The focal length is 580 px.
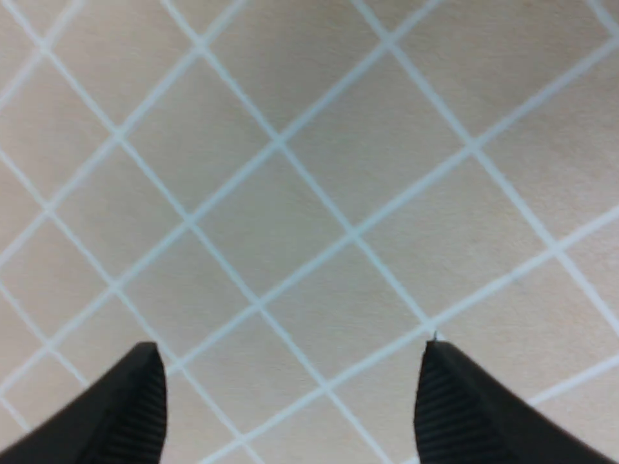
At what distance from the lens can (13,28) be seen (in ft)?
0.686

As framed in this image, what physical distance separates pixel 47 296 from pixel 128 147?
0.080 metres

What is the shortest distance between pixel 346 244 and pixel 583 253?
7.2cm

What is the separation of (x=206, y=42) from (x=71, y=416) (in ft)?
0.459

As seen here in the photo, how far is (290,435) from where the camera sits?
0.228 metres

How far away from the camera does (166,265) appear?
8.72 inches

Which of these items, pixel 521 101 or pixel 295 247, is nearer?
pixel 521 101

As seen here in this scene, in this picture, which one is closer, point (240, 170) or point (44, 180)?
point (240, 170)

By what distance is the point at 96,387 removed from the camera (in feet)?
0.305

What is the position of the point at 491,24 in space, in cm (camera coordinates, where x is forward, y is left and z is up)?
(16.8, -5.1, 5.8)

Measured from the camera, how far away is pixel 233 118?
19.7 centimetres

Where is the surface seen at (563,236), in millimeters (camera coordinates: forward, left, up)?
(179, -76, -1)

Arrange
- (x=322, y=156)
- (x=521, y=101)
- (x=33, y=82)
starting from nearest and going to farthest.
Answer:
(x=521, y=101) < (x=322, y=156) < (x=33, y=82)

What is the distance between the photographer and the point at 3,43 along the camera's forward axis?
212mm

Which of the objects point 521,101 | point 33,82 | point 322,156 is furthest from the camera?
point 33,82

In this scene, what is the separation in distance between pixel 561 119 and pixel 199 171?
116 mm

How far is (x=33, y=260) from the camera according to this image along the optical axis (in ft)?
0.784

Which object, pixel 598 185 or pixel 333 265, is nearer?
pixel 598 185

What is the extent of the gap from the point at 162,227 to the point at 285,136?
0.200ft

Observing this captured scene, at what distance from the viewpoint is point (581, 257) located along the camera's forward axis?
18.0 cm

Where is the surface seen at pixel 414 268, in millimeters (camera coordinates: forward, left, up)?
(195, -35, -12)

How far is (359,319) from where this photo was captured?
206 millimetres

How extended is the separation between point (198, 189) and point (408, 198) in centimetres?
7.4
